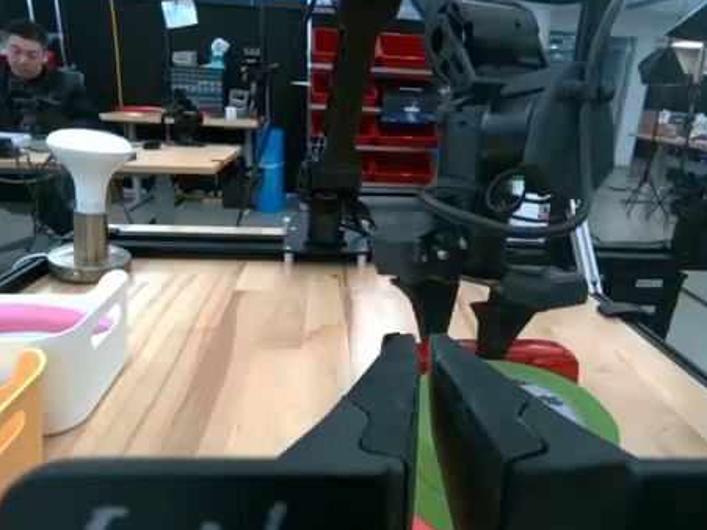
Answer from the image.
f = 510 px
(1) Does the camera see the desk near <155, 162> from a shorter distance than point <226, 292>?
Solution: No
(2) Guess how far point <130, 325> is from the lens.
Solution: It's 54.3 cm away.
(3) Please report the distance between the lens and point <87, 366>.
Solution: 37.6 cm or so.
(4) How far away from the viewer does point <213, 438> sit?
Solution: Looks like 37.1 cm.
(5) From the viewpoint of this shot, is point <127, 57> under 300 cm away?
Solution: No
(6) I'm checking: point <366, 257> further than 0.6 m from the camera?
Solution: Yes
